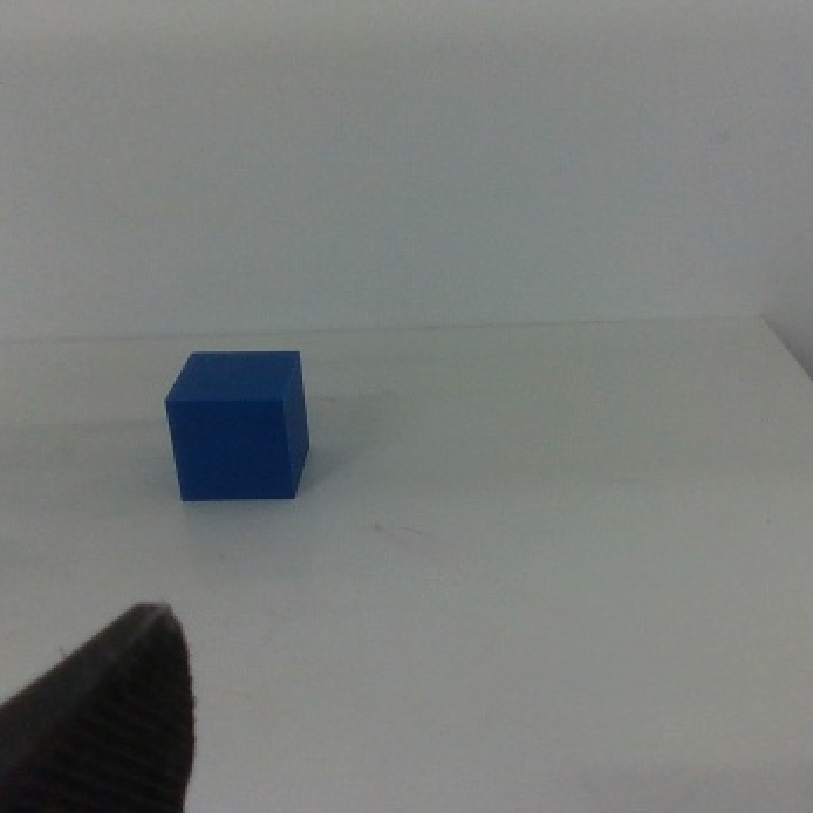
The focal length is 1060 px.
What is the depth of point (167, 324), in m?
0.659
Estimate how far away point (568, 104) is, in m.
0.598
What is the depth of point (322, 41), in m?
0.581
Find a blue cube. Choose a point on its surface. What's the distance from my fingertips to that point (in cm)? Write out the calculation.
Where the fingertips would meet: at (508, 684), depth ≈ 11.9 cm
Blue cube: at (237, 413), depth ≈ 45.6 cm
Forward = object depth - fingertip depth = 45.6 - 11.9 = 33.7 cm
Right of the fingertips ≈ -9.6 cm
Down from the fingertips ≈ -2.6 cm
Straight-line distance = √(forward² + right² + down²) = √(33.7² + (-9.6)² + (-2.6)²) = 35.1 cm
